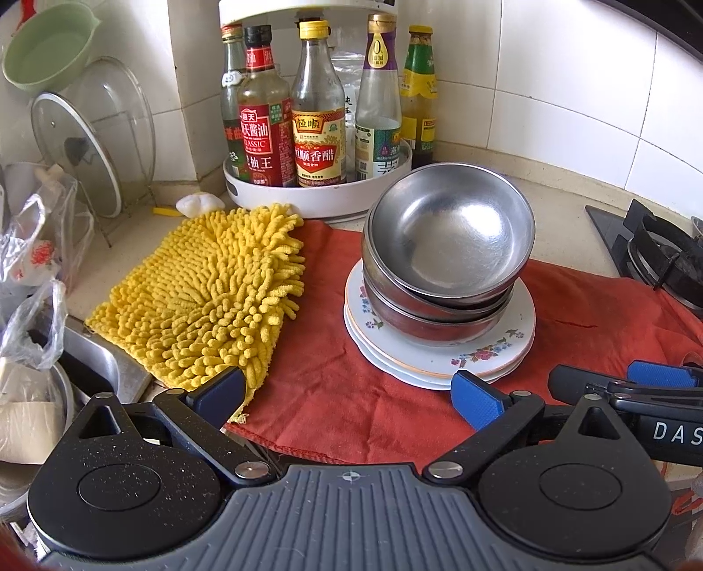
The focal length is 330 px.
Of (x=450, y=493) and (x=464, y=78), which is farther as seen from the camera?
(x=464, y=78)

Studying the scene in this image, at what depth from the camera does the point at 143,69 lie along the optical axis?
32.5cm

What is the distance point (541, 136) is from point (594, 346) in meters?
0.537

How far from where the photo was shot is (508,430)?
7.2 cm

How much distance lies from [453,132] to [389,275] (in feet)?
1.969

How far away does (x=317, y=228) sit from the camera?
384mm

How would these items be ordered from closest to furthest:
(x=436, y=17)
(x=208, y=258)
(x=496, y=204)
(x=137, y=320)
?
(x=496, y=204), (x=137, y=320), (x=208, y=258), (x=436, y=17)

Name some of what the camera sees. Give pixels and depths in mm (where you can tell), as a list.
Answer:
- red cloth (352, 395): 233 mm
- white turntable rack (316, 203): 389 mm
- glass pot lid (80, 145)
- nested steel bowls (448, 245): 218 mm
- yellow chenille mitt (210, 289): 305 mm

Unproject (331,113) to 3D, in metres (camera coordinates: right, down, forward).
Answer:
(-0.021, -0.203, 0.334)

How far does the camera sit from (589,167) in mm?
568

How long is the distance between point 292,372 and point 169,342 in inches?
4.52

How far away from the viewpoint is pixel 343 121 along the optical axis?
1.162ft

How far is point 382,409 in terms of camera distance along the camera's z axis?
8.79 inches

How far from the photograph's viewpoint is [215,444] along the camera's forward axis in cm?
6.8

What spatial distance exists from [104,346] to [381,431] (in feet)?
0.899

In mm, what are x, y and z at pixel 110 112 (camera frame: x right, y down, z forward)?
(-389, -292, 365)

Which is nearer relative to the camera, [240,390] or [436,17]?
[240,390]

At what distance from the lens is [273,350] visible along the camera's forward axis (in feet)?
0.865
